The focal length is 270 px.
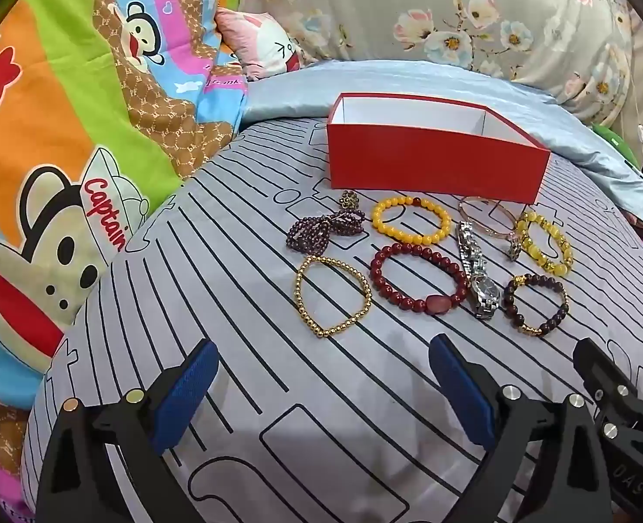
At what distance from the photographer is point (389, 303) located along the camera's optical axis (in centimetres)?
16.0

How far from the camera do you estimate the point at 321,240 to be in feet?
0.644

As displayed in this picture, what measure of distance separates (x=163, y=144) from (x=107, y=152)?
17.1cm

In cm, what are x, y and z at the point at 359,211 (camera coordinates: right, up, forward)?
(3.0, 3.9, 20.6)

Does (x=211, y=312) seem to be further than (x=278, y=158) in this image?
No

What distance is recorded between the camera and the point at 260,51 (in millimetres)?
719

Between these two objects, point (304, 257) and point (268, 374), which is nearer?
point (268, 374)

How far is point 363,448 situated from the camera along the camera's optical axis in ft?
0.330

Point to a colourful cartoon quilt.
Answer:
(61,153)

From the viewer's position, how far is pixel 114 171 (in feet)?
0.679

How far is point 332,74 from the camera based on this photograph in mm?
680

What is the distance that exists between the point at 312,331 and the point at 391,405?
0.201ft

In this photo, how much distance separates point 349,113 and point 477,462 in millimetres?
417

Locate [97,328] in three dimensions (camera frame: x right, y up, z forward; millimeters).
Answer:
(-177, -53, 151)

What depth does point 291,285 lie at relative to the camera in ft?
0.576

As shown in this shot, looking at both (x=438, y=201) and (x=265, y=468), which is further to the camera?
(x=438, y=201)

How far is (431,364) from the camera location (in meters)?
0.113

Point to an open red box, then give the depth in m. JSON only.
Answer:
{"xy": [434, 164], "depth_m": 0.216}

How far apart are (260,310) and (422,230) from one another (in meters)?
0.138
